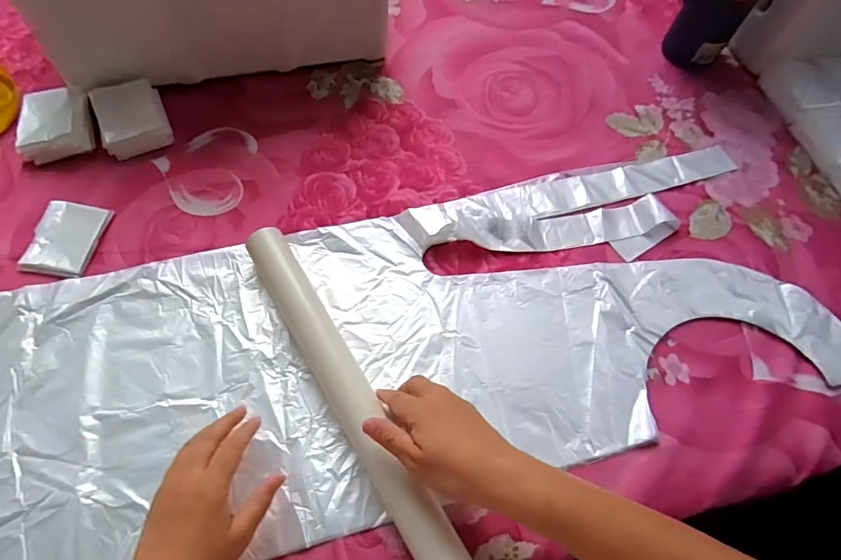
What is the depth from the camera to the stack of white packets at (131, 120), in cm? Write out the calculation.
Edges: (121, 83), (141, 155)
Physical size across the view ≈ 8.8 cm
Apparent size = √((141 - 121)² + (155 - 83)²) = 75 px
Focal length ≈ 450 px
Distance = focal length · physical size / apparent size = 450 · 8.8 / 75 = 52.8 cm
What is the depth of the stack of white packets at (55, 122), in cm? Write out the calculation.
Edges: (16, 127), (94, 127)
Physical size across the view ≈ 8.9 cm
Apparent size = 94 - 16 = 78 px
Distance = focal length · physical size / apparent size = 450 · 8.9 / 78 = 51.3 cm
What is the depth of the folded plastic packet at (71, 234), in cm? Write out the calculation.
Edges: (19, 269), (113, 213)
Physical size across the view ≈ 11.7 cm
Apparent size = √((113 - 19)² + (269 - 213)²) = 109 px
Distance = focal length · physical size / apparent size = 450 · 11.7 / 109 = 48.3 cm
